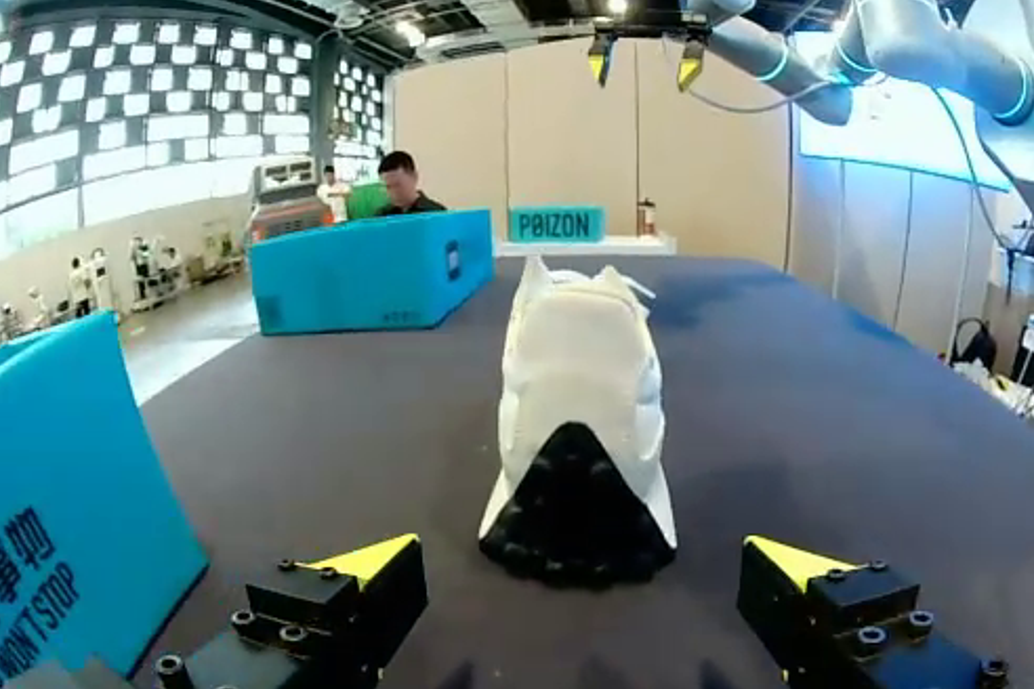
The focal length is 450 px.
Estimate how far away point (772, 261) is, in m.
2.172
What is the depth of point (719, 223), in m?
2.170
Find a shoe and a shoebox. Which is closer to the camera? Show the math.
Shoe: at (581, 507), depth: about 16.9 cm
Shoebox: at (394, 272), depth: about 50.7 cm
Compare the depths: 16.9 < 50.7
Answer: shoe
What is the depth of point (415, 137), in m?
2.348
